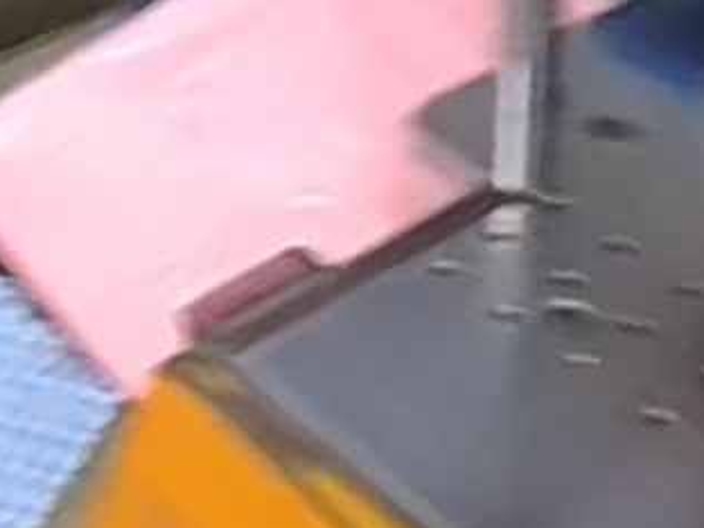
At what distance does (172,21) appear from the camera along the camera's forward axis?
0.729 meters

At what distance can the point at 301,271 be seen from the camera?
21.37 inches

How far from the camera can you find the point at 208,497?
498mm

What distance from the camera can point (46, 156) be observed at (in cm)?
67.3

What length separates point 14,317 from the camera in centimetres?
64.9

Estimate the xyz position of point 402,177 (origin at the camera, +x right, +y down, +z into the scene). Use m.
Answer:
(0.020, -0.034, 0.653)

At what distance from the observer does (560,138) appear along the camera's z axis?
602 millimetres

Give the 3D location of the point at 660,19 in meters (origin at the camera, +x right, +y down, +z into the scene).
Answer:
(0.125, -0.100, 0.687)

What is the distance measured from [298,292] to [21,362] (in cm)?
14.5

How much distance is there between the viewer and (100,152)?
2.223 feet

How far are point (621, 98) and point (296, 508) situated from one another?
0.290 metres

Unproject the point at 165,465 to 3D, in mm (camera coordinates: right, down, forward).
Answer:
(-58, 62, 517)

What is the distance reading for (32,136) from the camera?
675 millimetres

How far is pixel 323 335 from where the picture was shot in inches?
20.72
